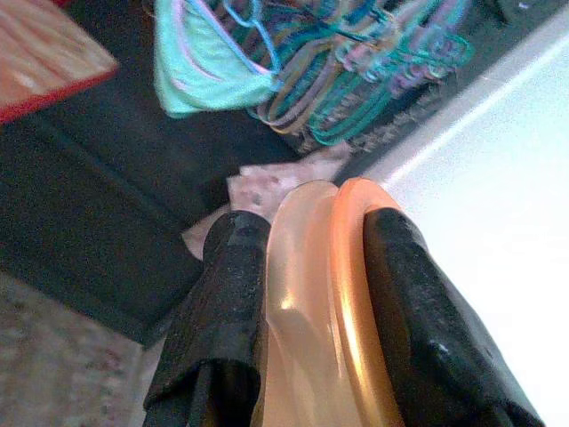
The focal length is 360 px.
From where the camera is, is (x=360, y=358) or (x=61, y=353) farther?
(x=61, y=353)

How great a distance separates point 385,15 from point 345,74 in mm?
118

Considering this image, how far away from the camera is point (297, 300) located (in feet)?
0.234

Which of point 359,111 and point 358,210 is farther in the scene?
point 359,111

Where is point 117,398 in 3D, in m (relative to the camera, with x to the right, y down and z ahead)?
(-0.462, 0.507, 0.973)

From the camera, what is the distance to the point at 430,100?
0.775 meters

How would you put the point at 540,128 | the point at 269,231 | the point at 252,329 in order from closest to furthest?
the point at 252,329 → the point at 269,231 → the point at 540,128

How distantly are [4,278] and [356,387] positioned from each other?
107.0 cm

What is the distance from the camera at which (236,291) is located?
0.064 m

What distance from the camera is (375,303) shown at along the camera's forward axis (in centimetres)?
7.0

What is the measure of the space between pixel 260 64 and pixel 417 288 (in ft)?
2.155

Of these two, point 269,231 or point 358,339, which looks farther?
point 269,231

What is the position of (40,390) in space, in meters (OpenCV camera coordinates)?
(-0.591, 0.427, 0.856)

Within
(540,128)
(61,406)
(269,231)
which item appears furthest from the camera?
(61,406)

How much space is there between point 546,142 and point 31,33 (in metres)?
0.735

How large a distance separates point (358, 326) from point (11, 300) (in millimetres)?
1100

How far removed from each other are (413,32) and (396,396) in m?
0.710

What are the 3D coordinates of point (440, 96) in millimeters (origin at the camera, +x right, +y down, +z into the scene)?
(329, -248, 774)

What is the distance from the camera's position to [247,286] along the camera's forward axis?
0.065m

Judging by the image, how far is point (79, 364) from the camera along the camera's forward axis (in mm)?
958

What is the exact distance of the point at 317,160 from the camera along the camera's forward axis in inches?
31.83

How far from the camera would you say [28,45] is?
1.256 ft

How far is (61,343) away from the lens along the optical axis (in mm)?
961
